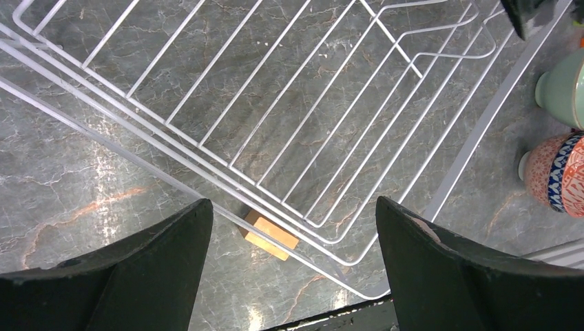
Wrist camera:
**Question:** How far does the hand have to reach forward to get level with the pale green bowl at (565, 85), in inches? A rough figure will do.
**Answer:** 9 inches

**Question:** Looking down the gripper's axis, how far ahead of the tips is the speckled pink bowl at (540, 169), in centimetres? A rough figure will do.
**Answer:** 17 centimetres

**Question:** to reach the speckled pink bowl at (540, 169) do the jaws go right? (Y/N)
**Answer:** Y

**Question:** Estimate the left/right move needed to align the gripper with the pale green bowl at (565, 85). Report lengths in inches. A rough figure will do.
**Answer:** right 14 inches

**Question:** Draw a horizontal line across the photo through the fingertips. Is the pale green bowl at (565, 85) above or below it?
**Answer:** above

